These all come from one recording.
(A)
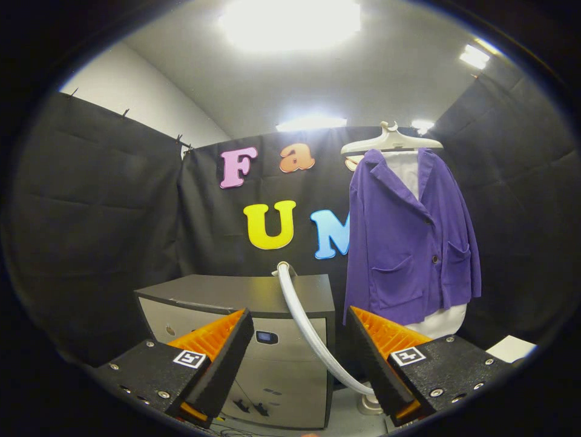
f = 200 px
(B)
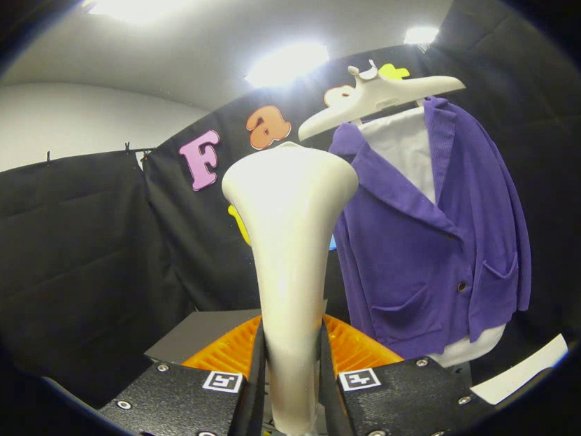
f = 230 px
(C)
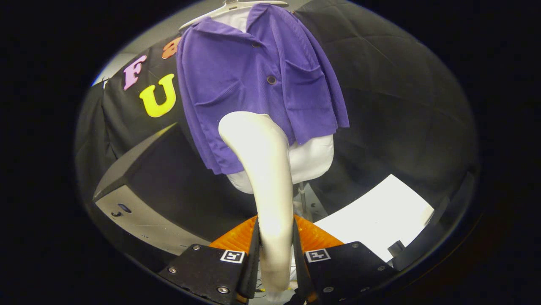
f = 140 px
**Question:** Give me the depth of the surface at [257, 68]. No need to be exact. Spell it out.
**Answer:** twenty-four centimetres

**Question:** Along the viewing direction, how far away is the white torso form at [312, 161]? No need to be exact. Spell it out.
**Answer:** thirty-eight centimetres

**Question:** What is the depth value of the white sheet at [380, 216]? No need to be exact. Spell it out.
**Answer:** thirty-three centimetres

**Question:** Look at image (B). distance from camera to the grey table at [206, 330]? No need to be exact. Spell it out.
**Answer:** fifty-seven centimetres

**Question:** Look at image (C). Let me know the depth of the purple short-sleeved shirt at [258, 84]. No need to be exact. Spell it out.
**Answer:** twenty-six centimetres

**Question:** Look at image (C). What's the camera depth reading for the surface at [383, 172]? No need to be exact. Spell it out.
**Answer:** sixty-one centimetres

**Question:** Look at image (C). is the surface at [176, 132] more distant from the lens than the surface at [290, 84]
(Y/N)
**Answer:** Y

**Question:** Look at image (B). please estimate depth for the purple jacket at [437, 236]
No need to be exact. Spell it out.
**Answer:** thirty-five centimetres

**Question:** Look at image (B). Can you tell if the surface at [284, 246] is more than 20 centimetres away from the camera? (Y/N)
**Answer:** N

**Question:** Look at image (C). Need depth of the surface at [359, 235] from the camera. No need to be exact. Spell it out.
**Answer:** thirty-one centimetres

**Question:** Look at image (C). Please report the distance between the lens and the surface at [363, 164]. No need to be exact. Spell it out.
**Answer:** seventy-four centimetres

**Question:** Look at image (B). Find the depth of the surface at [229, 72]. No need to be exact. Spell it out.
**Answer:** two hundred seventeen centimetres

